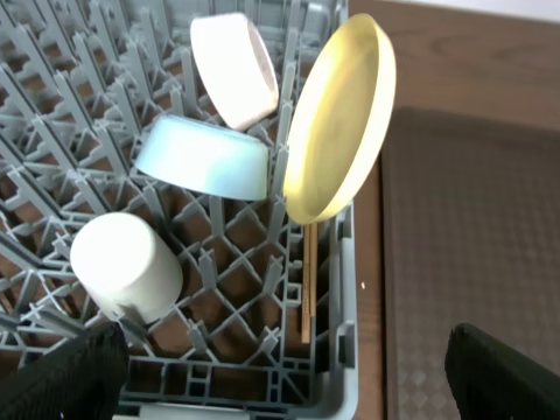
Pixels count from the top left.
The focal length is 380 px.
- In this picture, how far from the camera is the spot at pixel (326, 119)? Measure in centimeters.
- Relative to the camera, the spot at pixel (326, 119) sits at a depth of 39.1 cm.
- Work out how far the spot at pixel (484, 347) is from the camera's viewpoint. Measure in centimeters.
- From the lens, the spot at pixel (484, 347) is about 7.8 cm away.
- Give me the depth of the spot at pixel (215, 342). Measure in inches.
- From where the picture was taken, the spot at pixel (215, 342) is about 13.4 in away.
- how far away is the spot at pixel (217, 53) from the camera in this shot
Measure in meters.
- The spot at pixel (217, 53) appears at a camera distance of 0.335 m.
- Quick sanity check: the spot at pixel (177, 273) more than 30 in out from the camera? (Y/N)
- N
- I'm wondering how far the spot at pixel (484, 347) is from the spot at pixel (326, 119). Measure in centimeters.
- The segment joining the spot at pixel (326, 119) and the spot at pixel (484, 347) has a length of 33.6 cm.
